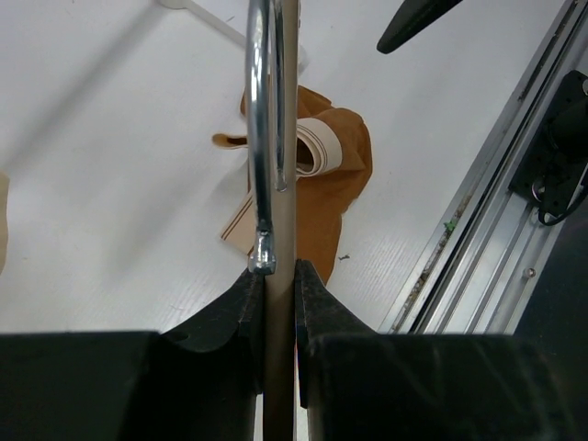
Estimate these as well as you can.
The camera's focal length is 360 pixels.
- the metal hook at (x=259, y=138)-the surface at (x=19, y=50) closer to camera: The metal hook at (x=259, y=138).
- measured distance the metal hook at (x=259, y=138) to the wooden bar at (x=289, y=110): 3.5cm.
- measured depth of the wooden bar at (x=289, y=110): 12.4cm.
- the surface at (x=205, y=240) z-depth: 37.8cm.
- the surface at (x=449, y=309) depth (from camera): 39.5cm.
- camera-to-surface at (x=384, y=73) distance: 44.7cm.
